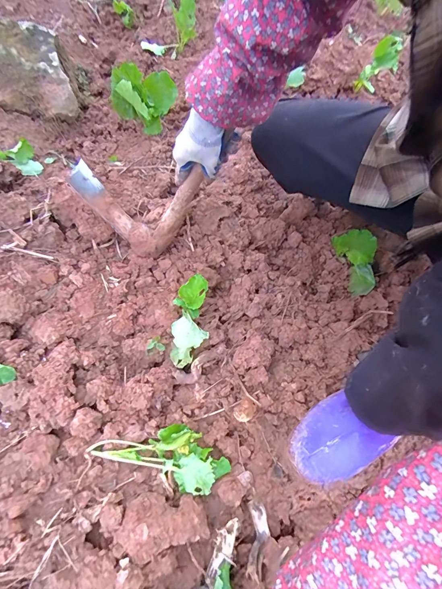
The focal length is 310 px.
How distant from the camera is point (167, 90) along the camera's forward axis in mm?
779

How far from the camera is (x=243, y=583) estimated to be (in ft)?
1.28

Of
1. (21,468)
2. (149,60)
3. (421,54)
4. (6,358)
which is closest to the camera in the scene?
(421,54)

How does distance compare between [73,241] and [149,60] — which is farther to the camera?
[149,60]

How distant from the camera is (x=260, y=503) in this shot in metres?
0.44

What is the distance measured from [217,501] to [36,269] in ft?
1.69

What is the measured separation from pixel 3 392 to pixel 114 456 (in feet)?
0.73

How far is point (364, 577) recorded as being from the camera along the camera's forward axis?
179 mm

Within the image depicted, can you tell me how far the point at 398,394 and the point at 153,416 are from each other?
14.32 inches

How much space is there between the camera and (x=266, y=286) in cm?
59.7

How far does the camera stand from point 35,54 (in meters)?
0.82

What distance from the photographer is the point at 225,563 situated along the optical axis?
387 mm

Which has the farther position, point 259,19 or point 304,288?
point 304,288

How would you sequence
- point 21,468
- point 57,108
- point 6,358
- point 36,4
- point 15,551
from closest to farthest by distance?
point 15,551 → point 21,468 → point 6,358 → point 57,108 → point 36,4

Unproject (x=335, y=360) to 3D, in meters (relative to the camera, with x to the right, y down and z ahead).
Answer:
(0.183, 0.106, 0.501)

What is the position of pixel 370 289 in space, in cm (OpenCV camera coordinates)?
(28.6, -1.0, 60.0)

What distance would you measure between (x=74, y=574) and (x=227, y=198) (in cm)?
68.2

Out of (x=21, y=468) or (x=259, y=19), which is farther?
(x=21, y=468)

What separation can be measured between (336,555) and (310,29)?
0.48 metres

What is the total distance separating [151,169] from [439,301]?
707 millimetres

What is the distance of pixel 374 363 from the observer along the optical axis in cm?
33.3

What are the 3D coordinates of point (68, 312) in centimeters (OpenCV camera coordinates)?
(-28.6, 3.4, 59.0)

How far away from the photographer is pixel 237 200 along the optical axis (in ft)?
2.38
